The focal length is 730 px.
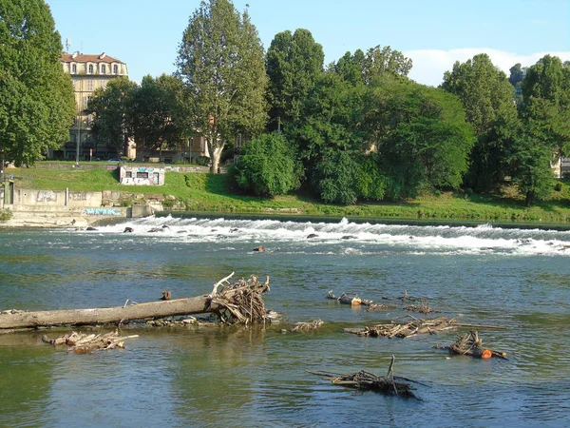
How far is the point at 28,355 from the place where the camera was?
50.0ft

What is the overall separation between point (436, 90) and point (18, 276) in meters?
51.0

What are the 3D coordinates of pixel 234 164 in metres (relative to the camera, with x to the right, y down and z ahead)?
(-5.25, -5.15, 75.38)

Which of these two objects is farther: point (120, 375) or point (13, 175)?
point (13, 175)

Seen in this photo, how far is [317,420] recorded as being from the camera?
1178cm

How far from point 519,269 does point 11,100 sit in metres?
39.4

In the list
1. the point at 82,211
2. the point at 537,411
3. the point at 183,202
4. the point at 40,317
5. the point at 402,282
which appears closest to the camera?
the point at 537,411

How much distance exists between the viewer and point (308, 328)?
723 inches

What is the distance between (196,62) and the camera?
69.1 metres

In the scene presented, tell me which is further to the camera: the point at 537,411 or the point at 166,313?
the point at 166,313

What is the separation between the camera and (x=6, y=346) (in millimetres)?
15961

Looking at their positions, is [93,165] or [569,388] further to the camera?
[93,165]

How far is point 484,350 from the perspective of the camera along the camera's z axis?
1595 centimetres

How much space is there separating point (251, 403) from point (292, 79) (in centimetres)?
6800

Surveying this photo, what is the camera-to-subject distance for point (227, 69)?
69.6 meters

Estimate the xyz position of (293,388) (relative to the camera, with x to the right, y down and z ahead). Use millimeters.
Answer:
(149, 3220, 13477)

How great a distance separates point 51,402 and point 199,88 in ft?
194

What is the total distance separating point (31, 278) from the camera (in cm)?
2652

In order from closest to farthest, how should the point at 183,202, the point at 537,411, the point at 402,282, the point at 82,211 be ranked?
the point at 537,411, the point at 402,282, the point at 82,211, the point at 183,202

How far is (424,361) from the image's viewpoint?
50.3ft

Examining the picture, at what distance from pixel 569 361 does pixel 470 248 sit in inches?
978

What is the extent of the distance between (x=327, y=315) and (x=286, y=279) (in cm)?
721

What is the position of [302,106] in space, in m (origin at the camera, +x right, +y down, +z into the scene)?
(1.73, -10.62, 71.88)
